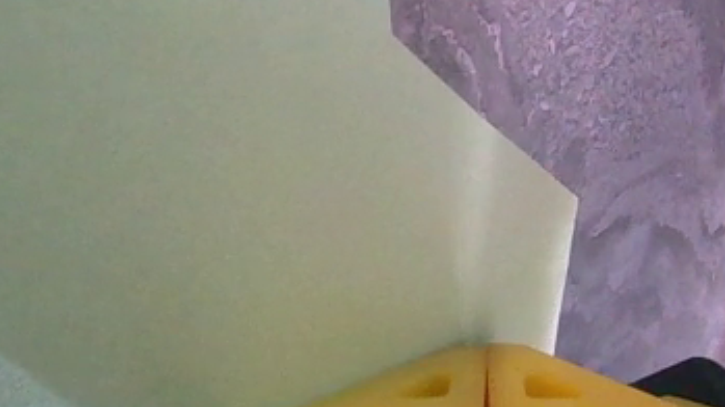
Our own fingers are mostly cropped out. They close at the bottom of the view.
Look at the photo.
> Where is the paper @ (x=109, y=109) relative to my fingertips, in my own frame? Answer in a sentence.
In gripper coordinates, the offset from the fingertips to the paper @ (x=109, y=109) is 1.2 in left, 1.7 in up and 0.4 in back.
